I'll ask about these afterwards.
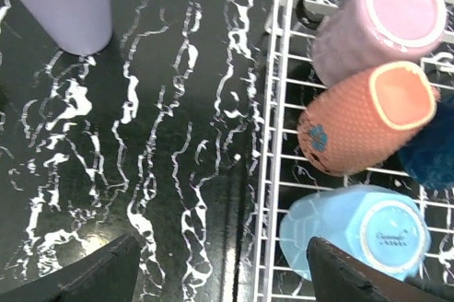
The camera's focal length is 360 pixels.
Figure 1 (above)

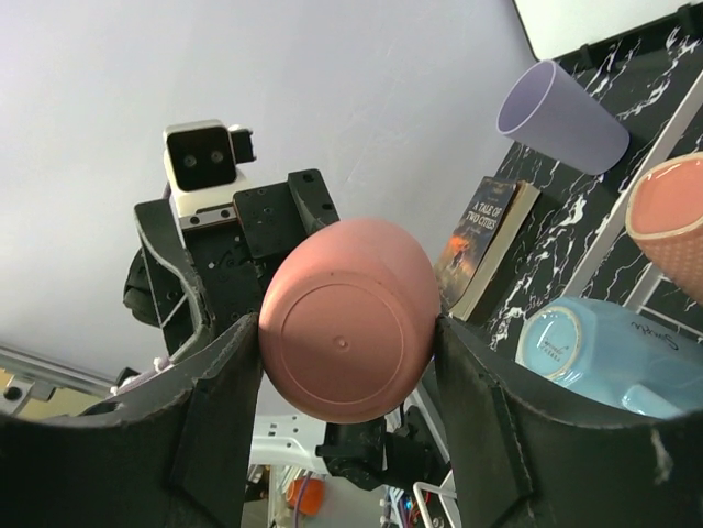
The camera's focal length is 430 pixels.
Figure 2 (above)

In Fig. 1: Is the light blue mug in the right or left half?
right
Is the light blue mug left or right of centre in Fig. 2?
right
